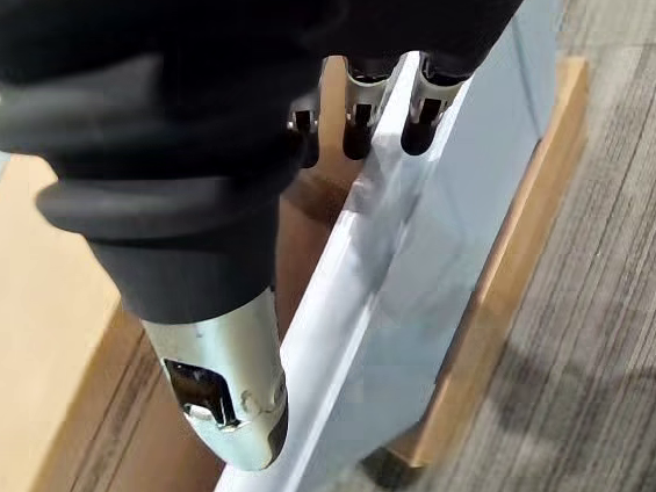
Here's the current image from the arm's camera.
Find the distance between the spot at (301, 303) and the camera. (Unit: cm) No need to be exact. About 16 cm.
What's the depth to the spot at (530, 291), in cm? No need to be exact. About 53 cm.
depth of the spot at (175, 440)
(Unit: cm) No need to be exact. About 13 cm.
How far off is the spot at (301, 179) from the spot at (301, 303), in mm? About 58 mm.
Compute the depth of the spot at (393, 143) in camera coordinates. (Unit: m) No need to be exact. About 0.17 m.
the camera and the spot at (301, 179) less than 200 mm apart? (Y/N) Y.
